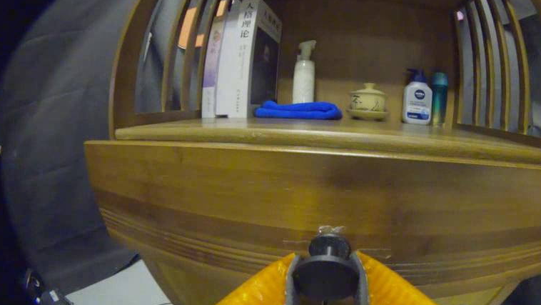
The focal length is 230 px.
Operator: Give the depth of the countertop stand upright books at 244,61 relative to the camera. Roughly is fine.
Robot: 37 cm
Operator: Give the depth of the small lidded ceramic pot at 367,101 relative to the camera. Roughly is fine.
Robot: 40 cm
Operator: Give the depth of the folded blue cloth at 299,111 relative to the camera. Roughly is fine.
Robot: 37 cm
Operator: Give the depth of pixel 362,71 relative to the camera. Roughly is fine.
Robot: 46 cm
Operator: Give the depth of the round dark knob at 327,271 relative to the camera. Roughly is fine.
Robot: 10 cm
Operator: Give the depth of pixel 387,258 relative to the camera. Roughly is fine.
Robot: 13 cm
